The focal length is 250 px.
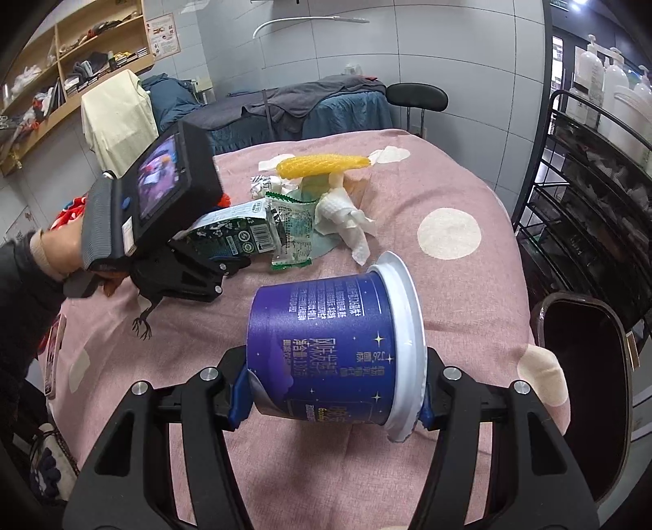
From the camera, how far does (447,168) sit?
306mm

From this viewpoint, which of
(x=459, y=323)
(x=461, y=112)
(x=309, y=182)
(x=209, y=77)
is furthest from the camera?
(x=209, y=77)

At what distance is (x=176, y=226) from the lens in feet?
0.461

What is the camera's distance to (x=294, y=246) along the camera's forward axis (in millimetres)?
269

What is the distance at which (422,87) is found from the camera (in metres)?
0.899

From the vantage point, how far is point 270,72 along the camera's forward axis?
1.528 meters

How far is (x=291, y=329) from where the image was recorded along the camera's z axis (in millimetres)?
81

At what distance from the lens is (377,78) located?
3.579ft

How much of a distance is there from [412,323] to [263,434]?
126 millimetres

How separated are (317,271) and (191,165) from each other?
18.1 centimetres

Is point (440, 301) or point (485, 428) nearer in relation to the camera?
point (485, 428)

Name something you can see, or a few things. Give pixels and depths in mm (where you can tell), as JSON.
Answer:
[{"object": "green snack wrapper", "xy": [294, 232], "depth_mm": 262}, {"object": "black wire rack", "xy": [570, 183]}, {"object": "dark bin", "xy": [546, 317]}, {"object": "phone", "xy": [55, 354]}, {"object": "blue yogurt cup", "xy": [326, 326], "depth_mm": 80}]

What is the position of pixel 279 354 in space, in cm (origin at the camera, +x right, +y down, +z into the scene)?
(-1.7, 3.0, 7.9)

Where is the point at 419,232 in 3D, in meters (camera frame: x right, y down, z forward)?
(0.090, -0.032, 0.243)

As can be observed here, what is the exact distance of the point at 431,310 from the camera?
0.616 feet

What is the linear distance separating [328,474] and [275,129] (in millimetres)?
1011

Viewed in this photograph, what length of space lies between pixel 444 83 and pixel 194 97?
242.9cm

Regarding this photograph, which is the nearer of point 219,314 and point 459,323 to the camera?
point 459,323
